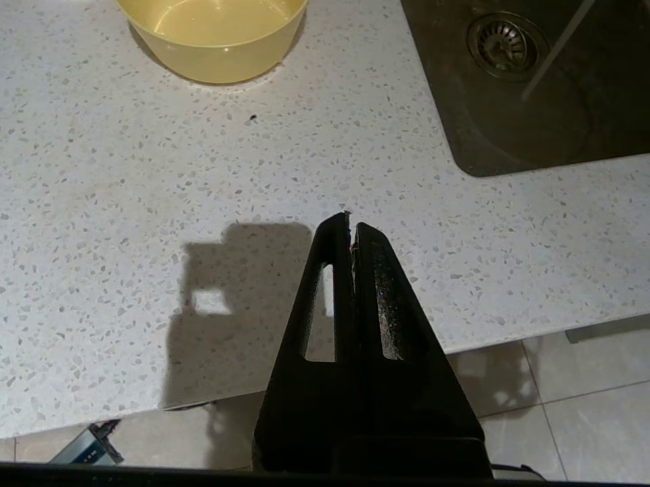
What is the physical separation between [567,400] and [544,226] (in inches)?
40.03

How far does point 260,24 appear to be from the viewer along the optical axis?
0.304m

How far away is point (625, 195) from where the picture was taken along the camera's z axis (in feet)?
0.946

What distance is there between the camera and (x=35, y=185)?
0.816ft

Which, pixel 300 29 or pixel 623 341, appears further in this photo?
pixel 623 341

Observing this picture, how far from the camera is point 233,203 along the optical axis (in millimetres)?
258

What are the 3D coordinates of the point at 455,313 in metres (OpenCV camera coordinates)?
(0.073, 0.040, 0.250)

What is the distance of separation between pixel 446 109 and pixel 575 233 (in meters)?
0.113

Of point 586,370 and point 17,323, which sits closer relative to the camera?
point 17,323

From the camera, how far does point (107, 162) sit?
25.8 centimetres

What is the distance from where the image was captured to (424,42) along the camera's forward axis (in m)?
0.315

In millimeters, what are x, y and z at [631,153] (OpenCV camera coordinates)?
(215, -63, 317)

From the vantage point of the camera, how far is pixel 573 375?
3.652 feet

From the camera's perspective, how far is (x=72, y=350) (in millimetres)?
222

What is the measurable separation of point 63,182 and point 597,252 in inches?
12.73

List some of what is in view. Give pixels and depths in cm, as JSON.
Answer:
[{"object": "yellow bowl", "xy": [212, 34], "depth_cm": 30.0}]

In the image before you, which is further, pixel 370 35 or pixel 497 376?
pixel 497 376

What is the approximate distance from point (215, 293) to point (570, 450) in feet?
3.712
